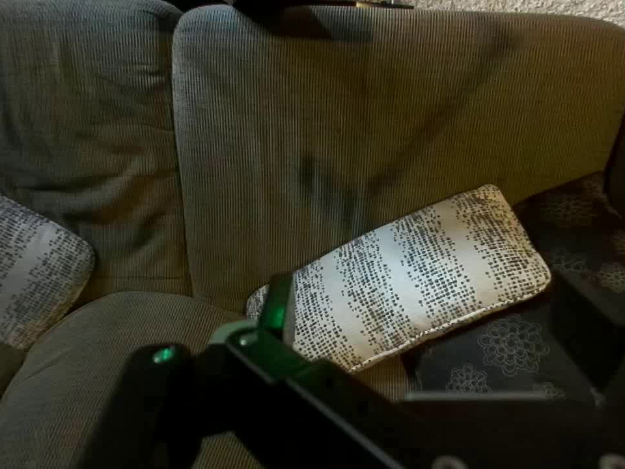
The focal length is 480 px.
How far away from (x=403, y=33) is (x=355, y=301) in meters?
0.455

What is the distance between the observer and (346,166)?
2.901 feet

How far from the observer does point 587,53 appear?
76.5cm

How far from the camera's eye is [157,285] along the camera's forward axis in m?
1.020

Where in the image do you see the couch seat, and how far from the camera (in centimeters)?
[306, 130], 86.4 centimeters

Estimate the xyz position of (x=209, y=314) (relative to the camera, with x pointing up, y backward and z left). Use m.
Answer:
(-0.161, -0.963, 0.205)

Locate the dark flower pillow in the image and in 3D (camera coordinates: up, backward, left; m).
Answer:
[513,348], at (-0.176, -0.724, -0.311)

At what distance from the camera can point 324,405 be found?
0.086 metres

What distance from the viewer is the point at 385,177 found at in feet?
2.882

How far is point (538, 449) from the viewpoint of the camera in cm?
8.1

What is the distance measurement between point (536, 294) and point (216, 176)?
0.600m

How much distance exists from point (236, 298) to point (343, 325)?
0.901 ft

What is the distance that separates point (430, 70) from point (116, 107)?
57.0cm

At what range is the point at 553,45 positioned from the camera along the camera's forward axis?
0.761m

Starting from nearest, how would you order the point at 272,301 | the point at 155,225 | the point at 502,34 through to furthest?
the point at 272,301
the point at 502,34
the point at 155,225

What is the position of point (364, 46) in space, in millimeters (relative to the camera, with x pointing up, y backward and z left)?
(309, -784, -86)

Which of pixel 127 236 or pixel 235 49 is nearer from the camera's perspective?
pixel 235 49

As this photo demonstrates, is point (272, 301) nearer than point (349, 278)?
Yes

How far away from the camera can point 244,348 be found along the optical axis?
0.114 meters
